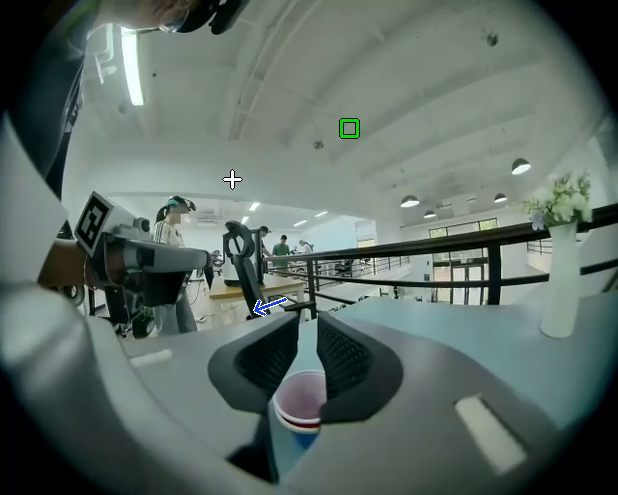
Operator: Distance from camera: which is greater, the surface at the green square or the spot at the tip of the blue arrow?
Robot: the surface at the green square
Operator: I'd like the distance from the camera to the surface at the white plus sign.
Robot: 8.6 ft
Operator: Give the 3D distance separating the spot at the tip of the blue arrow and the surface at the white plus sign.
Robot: 9.7 ft
